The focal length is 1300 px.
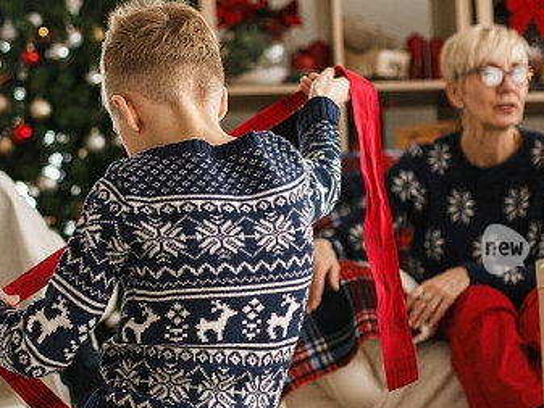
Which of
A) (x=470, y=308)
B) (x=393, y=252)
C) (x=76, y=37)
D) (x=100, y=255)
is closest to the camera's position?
(x=100, y=255)

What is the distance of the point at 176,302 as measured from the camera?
166cm

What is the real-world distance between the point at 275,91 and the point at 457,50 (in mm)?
1555

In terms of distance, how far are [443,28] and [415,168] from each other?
1973 millimetres

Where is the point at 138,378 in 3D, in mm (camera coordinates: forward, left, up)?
(1690, 175, -228)

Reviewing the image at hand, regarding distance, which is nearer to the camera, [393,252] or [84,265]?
[84,265]

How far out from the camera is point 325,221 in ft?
9.98

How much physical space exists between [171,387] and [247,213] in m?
0.25

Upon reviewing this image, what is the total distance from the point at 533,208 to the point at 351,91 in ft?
2.87

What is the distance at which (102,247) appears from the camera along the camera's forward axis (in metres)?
1.68

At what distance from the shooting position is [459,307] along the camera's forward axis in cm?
273

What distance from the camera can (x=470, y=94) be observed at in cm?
301

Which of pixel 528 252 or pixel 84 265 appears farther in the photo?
pixel 528 252

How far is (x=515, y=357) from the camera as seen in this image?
2.59 m

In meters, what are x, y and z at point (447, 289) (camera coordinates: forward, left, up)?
(2.74, -0.37, -0.18)

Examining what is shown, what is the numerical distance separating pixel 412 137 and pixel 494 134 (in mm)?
1670

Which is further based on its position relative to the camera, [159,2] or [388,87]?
[388,87]

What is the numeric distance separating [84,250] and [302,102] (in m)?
0.56

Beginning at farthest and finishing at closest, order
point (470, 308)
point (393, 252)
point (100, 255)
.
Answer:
1. point (470, 308)
2. point (393, 252)
3. point (100, 255)

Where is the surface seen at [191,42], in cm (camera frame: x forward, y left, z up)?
(178, 11, 22)

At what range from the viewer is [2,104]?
4544 mm

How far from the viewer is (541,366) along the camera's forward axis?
2.55m

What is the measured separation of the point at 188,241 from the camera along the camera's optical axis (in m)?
1.66
